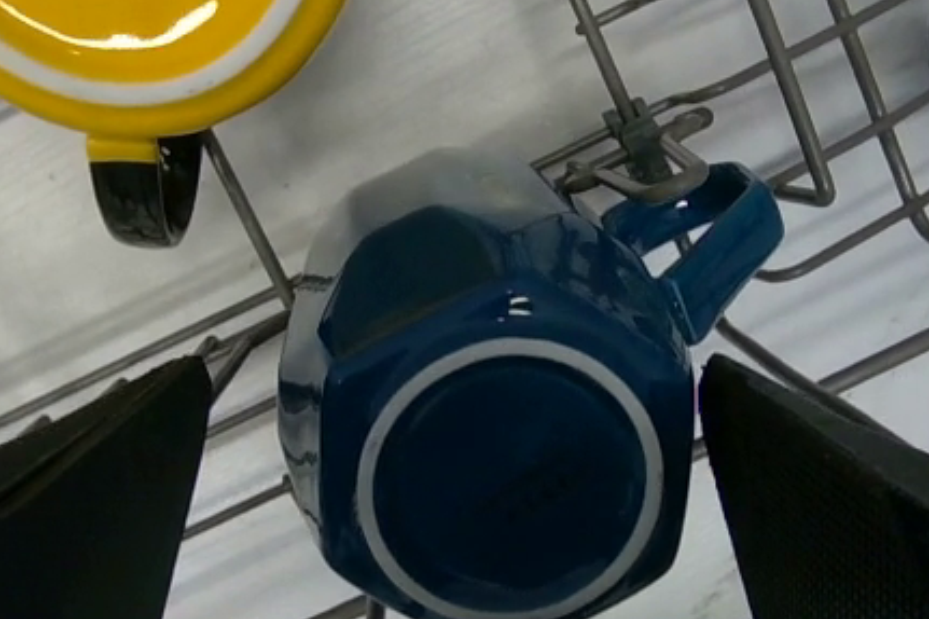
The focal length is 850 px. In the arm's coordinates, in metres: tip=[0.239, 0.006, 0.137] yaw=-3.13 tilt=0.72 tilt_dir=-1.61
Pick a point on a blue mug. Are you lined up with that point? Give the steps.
Blue mug: pixel (486, 387)
Spot straight below the gripper: (448, 356)
Gap right in the picture ≈ 0.005 m
Gap up in the picture ≈ 0.003 m
Picture right, in the arm's axes = (cos(yaw), sin(yaw)) = (cos(-3.13), sin(-3.13)) = (-1.000, -0.012)
Picture up, in the arm's axes = (-sin(yaw), cos(yaw)) = (0.012, -1.000)
Move = gap right × picture right + gap up × picture up = 0.005 × (-1.000, -0.012) + 0.003 × (0.012, -1.000) = (-0.005, -0.003) m
Target = tip + move = (0.239, 0.006) + (-0.005, -0.003) = (0.234, 0.003) m
Distance to move = √((-0.005)² + (-0.003)²) = 0.006 m
Lined up (within 0.02 m)? 0.006 < 0.02, so yes
